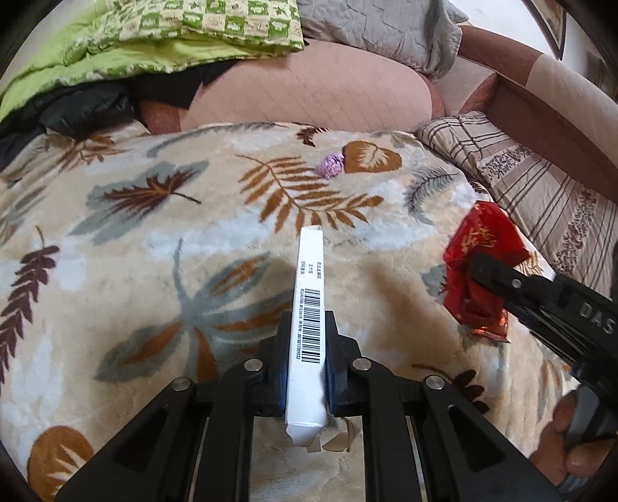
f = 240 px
I need to know which of the leaf blanket at column 128, row 278 and the surface at column 414, row 245 is farther from the camera.
The surface at column 414, row 245 is further away.
I need to know which of the surface at column 260, row 414 and the surface at column 270, row 126 is farther from the camera.
The surface at column 270, row 126 is further away.
I need to know which of the surface at column 352, row 241 and the surface at column 422, row 134 is farther from the camera.
The surface at column 422, row 134 is further away.
